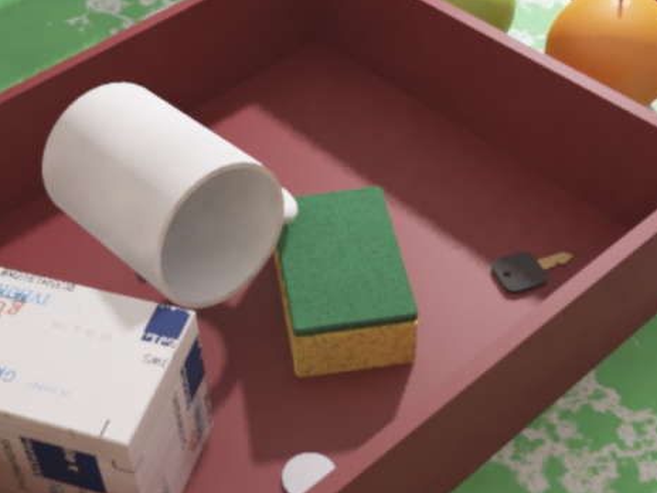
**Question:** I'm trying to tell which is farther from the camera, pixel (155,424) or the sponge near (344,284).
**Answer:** The sponge near (344,284).

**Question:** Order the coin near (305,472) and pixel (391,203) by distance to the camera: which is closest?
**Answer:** The coin near (305,472).

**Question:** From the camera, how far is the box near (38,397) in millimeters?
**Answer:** 425 mm.

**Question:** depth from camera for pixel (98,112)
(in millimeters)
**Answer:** 506 mm.

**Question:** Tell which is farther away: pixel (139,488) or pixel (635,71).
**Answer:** Pixel (635,71).

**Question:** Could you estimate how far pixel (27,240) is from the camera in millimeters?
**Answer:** 601 mm.

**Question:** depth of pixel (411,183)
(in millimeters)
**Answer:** 626 mm.

